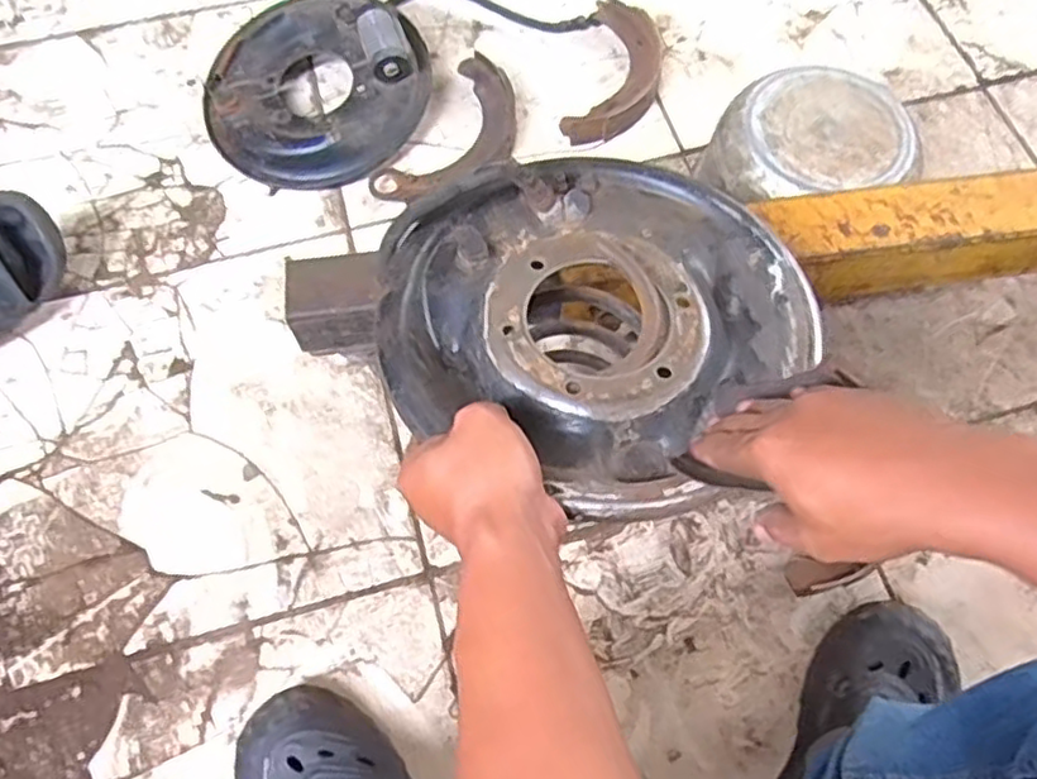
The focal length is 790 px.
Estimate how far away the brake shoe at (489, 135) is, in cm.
94.0
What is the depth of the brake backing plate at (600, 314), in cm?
49.4
